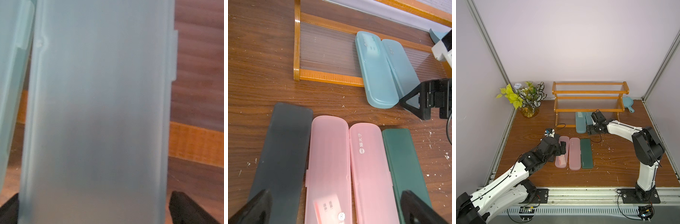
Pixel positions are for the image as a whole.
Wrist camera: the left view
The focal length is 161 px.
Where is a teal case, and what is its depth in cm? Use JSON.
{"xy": [94, 115], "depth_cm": 8.5}
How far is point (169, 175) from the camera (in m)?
0.120
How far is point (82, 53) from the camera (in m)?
0.089
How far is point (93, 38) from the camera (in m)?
0.090
